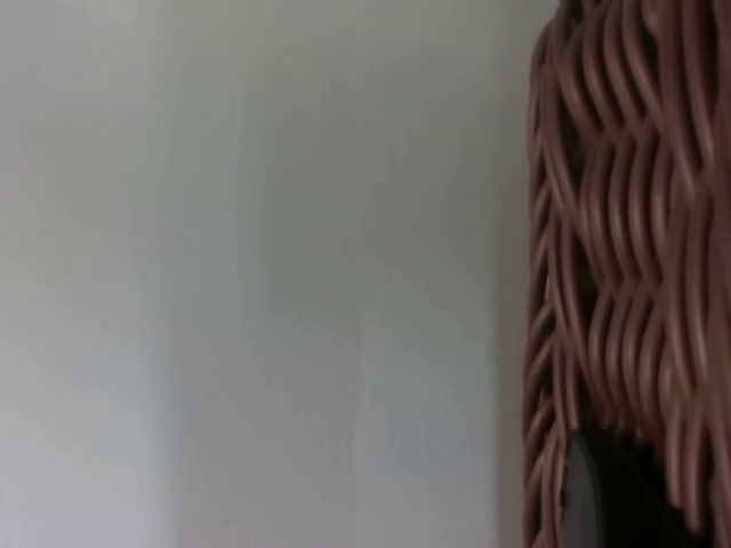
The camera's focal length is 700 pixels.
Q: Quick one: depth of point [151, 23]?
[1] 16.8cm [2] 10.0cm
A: [1] 16.8cm
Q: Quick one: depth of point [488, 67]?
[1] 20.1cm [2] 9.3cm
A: [1] 20.1cm
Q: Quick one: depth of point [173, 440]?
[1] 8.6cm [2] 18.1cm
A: [2] 18.1cm
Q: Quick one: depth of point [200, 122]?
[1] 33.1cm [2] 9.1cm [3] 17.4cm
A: [3] 17.4cm
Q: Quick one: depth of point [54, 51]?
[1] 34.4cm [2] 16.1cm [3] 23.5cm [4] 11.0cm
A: [2] 16.1cm
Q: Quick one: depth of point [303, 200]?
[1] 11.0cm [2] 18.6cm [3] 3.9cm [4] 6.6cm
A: [2] 18.6cm
